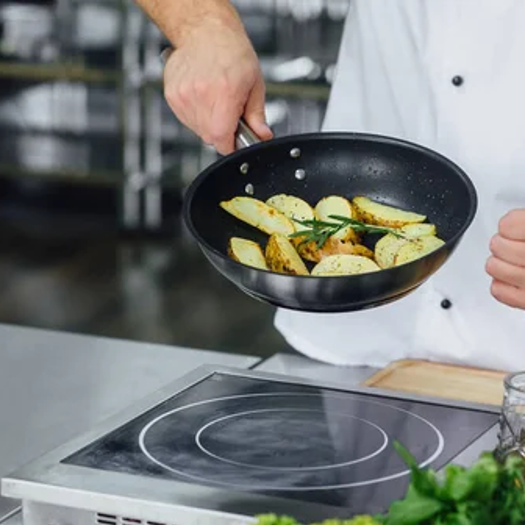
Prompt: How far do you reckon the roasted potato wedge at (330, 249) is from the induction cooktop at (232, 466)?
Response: 0.25 metres

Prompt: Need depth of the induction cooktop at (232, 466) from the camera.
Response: 1.70 metres

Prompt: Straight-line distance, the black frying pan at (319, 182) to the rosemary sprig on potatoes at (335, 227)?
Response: 0.12 metres

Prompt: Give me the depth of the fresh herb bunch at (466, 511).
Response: 1.48 metres

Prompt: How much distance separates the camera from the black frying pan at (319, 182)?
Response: 2.00 metres

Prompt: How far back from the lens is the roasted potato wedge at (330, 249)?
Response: 1.87 metres

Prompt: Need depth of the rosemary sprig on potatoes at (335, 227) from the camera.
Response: 1.89 metres

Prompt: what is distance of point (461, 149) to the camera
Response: 2.26 metres

